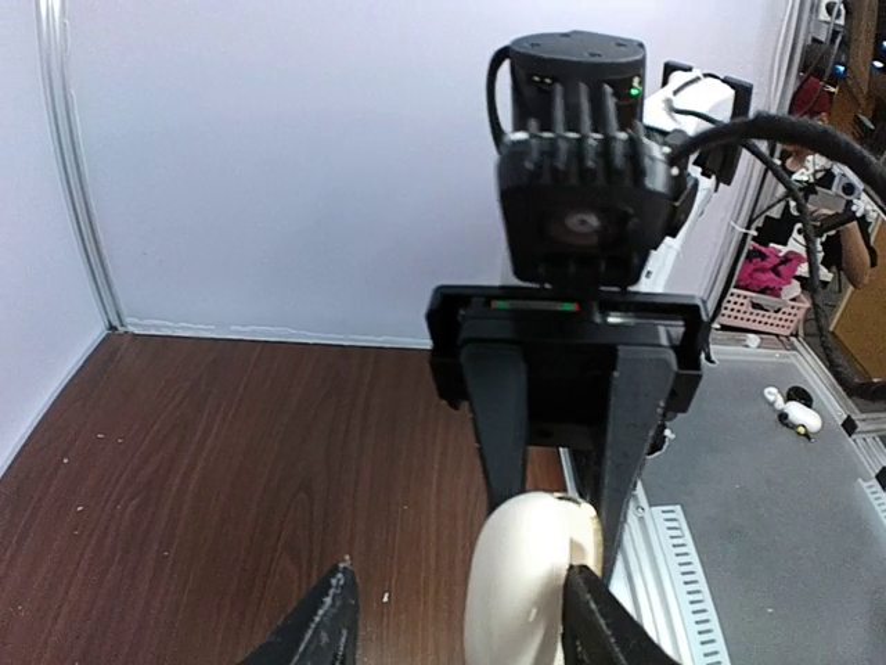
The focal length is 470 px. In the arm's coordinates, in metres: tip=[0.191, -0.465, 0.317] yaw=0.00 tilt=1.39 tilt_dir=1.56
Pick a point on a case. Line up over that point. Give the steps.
Case: at (525, 589)
Where the gripper would land: below the picture
Offset right in the picture ≈ 0.014 m
Offset up in the picture ≈ -0.001 m
Picture right, in the arm's axes = (cos(yaw), sin(yaw)) = (cos(0.00), sin(0.00)) = (1.000, 0.000)
Picture up, in the arm's axes = (-sin(yaw), cos(yaw)) = (0.000, 1.000)
Move = offset right · picture right + offset up · picture up = 0.014 · (1.000, 0.000) + (-0.001) · (0.000, 1.000) = (0.014, -0.001) m
Goal = tip + move = (0.191, -0.465) + (0.014, -0.001) = (0.205, -0.466) m
Length of the move = √(0.014² + (-0.001)²) = 0.014 m
Lined up before moving (within 0.02 m)? 0.014 < 0.02, so yes
